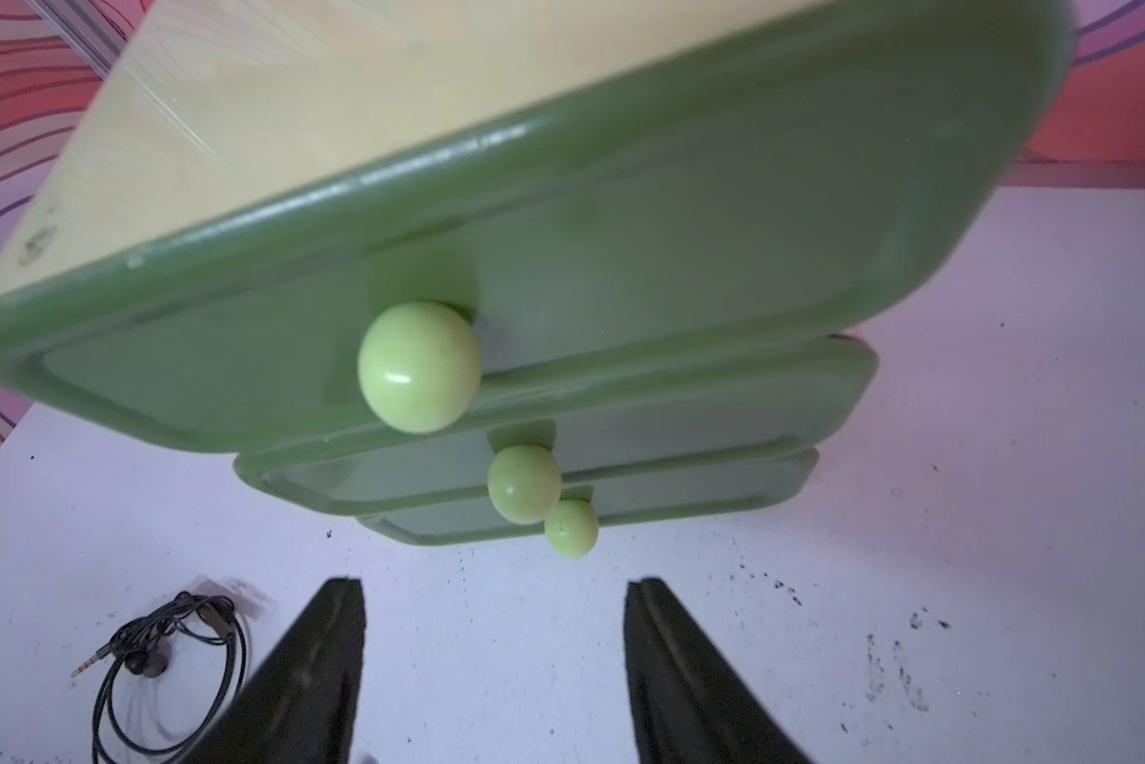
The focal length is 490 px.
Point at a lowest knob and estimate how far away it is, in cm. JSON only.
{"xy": [571, 528], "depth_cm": 20.7}
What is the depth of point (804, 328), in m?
0.099
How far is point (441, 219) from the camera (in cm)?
7.5
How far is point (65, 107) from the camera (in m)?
0.519
